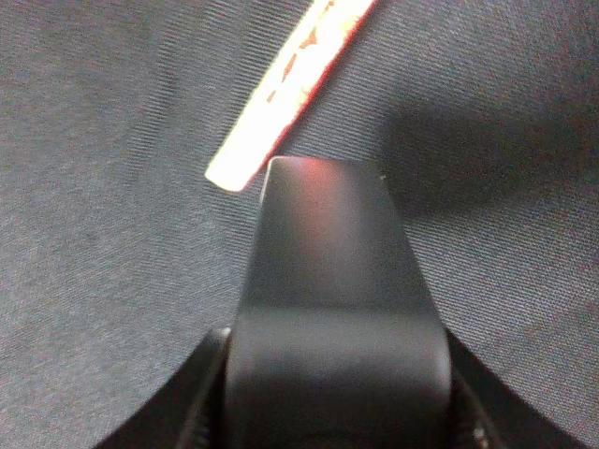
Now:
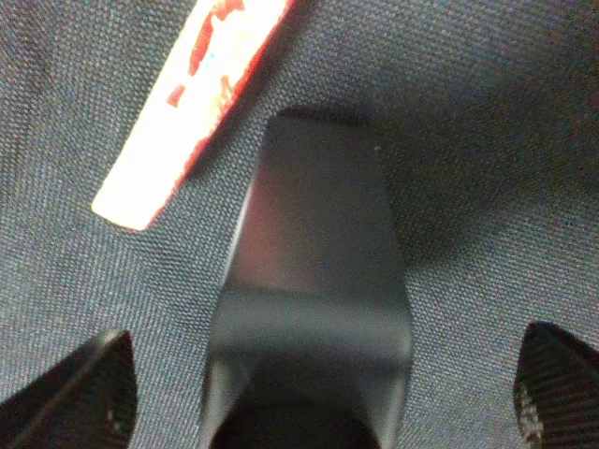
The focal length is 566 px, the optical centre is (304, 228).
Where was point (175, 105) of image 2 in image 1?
[269, 102]
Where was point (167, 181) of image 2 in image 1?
[259, 155]
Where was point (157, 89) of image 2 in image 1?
[258, 93]
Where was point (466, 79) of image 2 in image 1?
[453, 96]
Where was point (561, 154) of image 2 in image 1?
[520, 148]
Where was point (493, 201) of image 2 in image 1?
[476, 183]
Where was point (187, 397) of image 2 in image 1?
hidden
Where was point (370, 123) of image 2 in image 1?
[389, 126]
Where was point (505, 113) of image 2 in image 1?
[481, 119]
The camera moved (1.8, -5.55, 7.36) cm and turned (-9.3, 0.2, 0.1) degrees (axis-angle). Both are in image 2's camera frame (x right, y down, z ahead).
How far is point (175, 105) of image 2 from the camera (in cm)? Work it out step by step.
In image 1: (269, 102)
Lens distortion: small
Without the rotation = (269, 102) rotated by (9.3, -0.2, -0.1) degrees = (265, 1)
Disparity in y = 1 - 105 = -104 px
Pixels from centre = 1 - 228 = -227 px
Depth = (focal length * move down - pixels from centre * move ahead) / disparity = (566 * (-5.55) - (-227) * 7.36) / (-104) = (-3141.3 - (-1670.72)) / (-104) = -1470.58 / (-104) = 14.1 cm
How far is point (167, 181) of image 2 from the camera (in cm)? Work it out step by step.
In image 1: (259, 155)
Lens distortion: small
Without the rotation = (259, 155) rotated by (9.3, -0.2, -0.1) degrees = (255, 59)
Disparity in y = 59 - 181 = -122 px
Pixels from centre = 59 - 228 = -169 px
Depth = (focal length * move down - pixels from centre * move ahead) / disparity = (566 * (-5.55) - (-169) * 7.36) / (-122) = (-3141.3 - (-1243.84)) / (-122) = -1897.46 / (-122) = 15.6 cm
